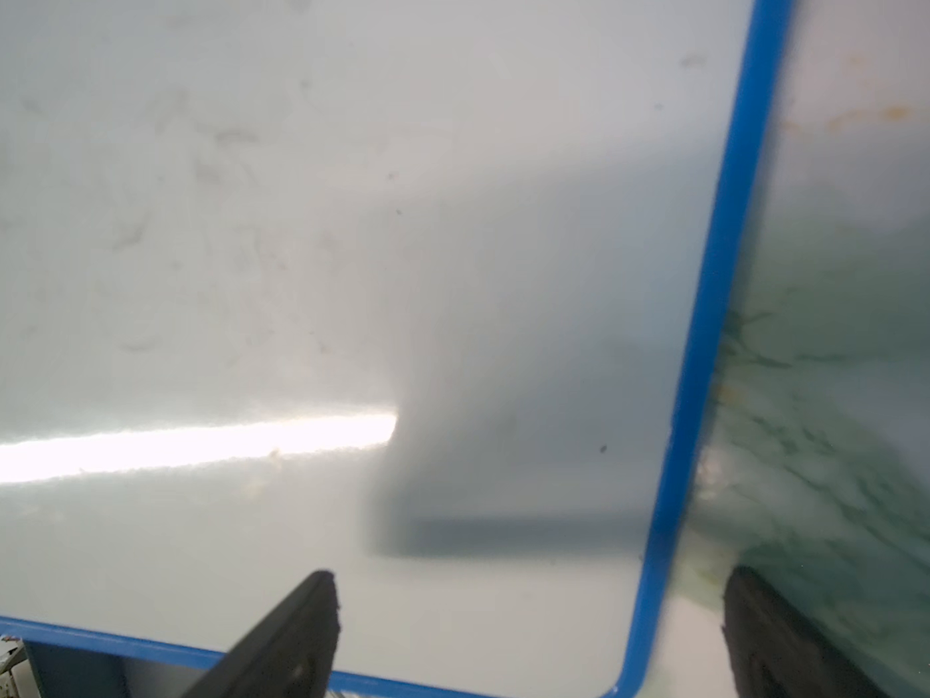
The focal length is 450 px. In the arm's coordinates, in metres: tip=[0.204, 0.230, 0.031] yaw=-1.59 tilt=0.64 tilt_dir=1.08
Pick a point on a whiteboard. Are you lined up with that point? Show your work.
Whiteboard: pixel (289, 304)
Spot straight below the gripper: (561, 545)
Error right in the picture: about -0.054 m
Error up in the picture: about 0.056 m
Picture right, in the arm's axes = (cos(yaw), sin(yaw)) = (cos(-1.59), sin(-1.59)) = (-0.019, -1.000)
Picture up, in the arm's axes = (-sin(yaw), cos(yaw)) = (1.000, -0.019)
Move = error right * picture right + error up * picture up = -0.054 * (-0.019, -1.000) + 0.056 * (1.000, -0.019) = (0.057, 0.053) m
New position = tip + move = (0.204, 0.230) + (0.057, 0.053) = (0.261, 0.283) m
Length of the move = sqrt(0.057^2 + 0.053^2) = 0.078 m
Lined up (within 0.02 m)? 0.078 >= 0.02, so no
